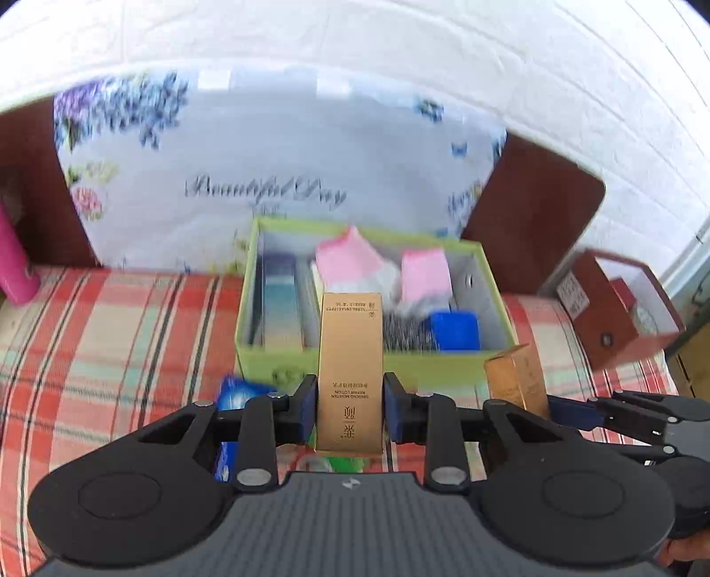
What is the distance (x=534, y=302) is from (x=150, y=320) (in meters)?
0.566

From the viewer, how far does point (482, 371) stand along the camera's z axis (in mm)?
334

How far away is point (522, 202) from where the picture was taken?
36.2 cm

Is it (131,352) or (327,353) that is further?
(131,352)

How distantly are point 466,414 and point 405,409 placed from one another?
21 millimetres

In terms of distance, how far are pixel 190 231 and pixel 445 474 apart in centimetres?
37.6

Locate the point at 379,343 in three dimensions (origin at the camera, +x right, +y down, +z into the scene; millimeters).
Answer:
(13, 20, 148)

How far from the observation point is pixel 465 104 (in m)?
0.281

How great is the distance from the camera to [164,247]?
364mm

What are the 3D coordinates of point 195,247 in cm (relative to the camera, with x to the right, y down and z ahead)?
(-19.2, -6.5, 37.3)

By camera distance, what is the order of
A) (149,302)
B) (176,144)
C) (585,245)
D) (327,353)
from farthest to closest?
(585,245), (149,302), (176,144), (327,353)

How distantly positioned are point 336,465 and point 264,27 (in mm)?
397

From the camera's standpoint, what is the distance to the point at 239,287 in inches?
15.71

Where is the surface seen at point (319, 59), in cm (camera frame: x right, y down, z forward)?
(-2.7, -21.8, 23.9)

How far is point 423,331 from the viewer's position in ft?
1.091

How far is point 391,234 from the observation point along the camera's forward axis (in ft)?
1.239

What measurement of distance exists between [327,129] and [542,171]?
0.846 feet

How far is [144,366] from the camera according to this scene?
30.4 centimetres

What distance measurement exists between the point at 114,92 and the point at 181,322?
265mm

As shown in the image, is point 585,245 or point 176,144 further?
point 585,245

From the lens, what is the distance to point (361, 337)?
0.490 ft

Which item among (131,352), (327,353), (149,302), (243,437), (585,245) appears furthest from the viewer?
(585,245)
